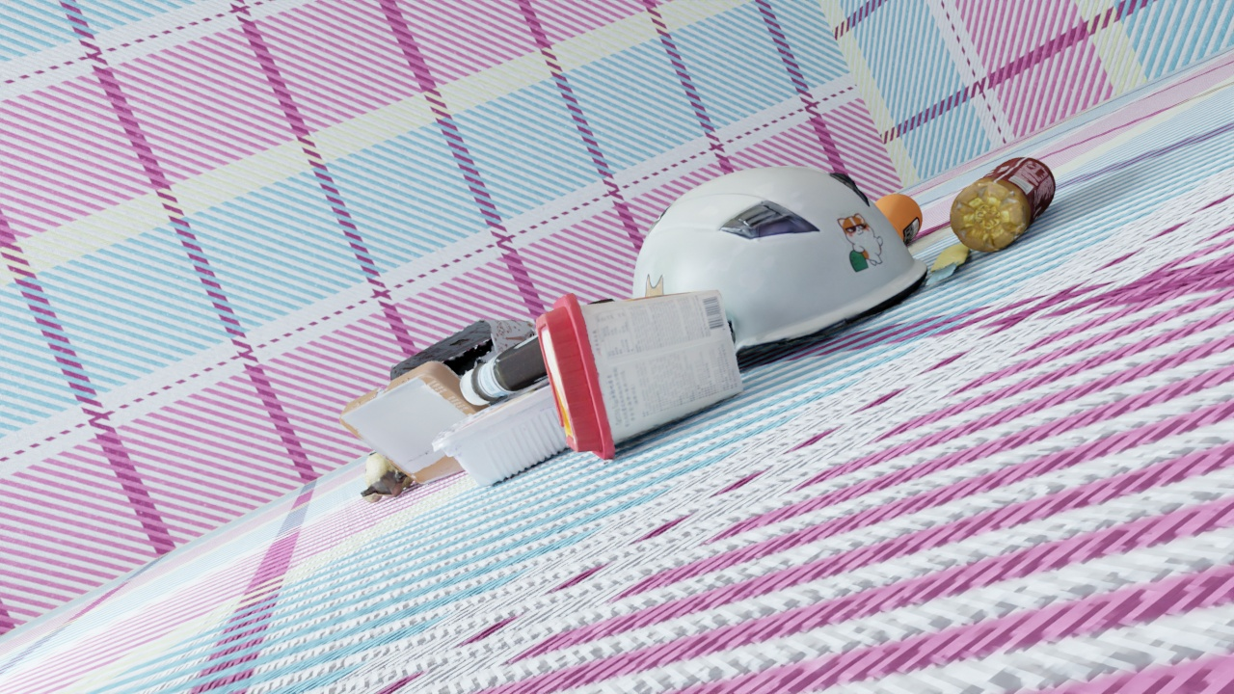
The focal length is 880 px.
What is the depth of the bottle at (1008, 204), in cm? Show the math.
Edges: (957, 236), (1051, 171)
Actual size ≈ 9.8 cm
Size in pixels = √((1051 − 957)² + (236 − 171)²) = 114 px
Depth = focal length × actual size ÷ size in pixels = 880 × 9.8 ÷ 114 = 75.6 cm
